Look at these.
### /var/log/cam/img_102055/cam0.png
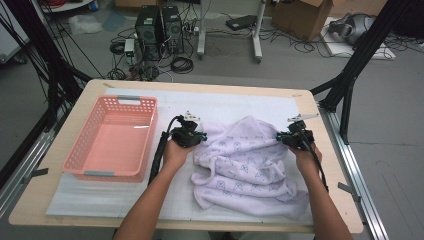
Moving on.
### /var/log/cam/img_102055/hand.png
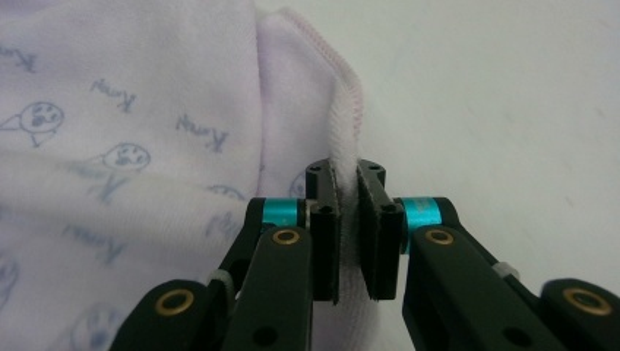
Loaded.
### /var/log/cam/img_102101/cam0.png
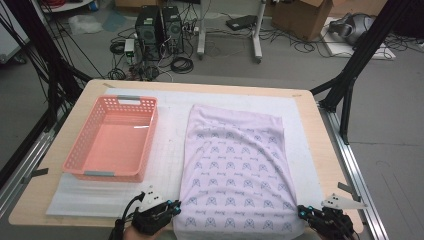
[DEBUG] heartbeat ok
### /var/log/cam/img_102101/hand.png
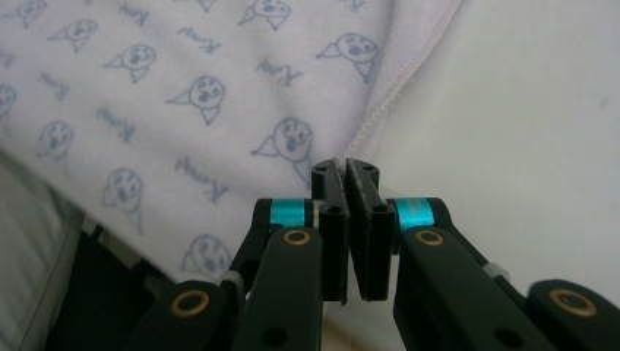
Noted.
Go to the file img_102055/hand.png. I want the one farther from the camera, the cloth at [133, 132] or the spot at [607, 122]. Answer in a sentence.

The spot at [607, 122] sits farther back.

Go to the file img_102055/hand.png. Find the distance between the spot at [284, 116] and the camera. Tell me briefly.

12.6 centimetres or so.

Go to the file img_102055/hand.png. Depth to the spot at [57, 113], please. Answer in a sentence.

It's about 13.7 centimetres away.

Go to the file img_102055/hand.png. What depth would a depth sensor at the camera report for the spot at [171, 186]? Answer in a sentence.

It's about 11.0 centimetres away.

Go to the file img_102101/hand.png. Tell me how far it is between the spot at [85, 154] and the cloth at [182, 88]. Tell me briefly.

Just about 6.0 centimetres.

